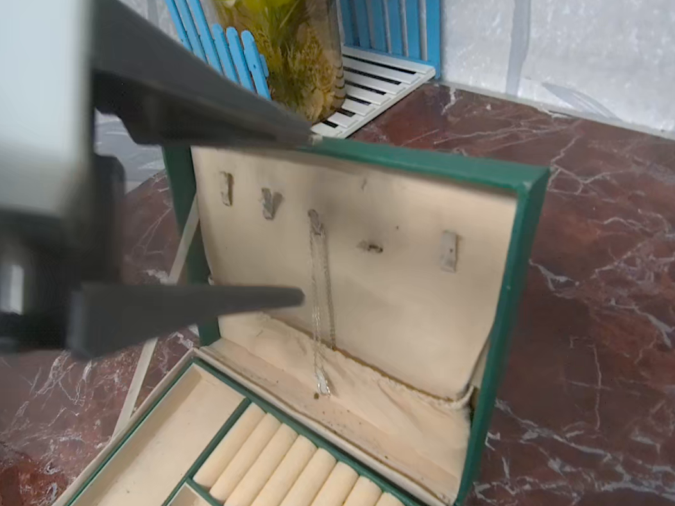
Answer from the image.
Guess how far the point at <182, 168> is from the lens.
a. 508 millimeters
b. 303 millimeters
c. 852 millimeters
b. 303 millimeters
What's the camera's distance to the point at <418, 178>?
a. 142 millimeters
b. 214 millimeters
b. 214 millimeters
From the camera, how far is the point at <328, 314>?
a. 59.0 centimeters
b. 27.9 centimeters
b. 27.9 centimeters
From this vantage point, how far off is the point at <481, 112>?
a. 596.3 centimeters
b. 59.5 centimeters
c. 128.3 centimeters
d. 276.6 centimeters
b. 59.5 centimeters
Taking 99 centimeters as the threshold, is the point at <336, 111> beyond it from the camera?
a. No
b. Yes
a. No
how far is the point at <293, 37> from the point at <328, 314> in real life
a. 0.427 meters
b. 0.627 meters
a. 0.427 meters
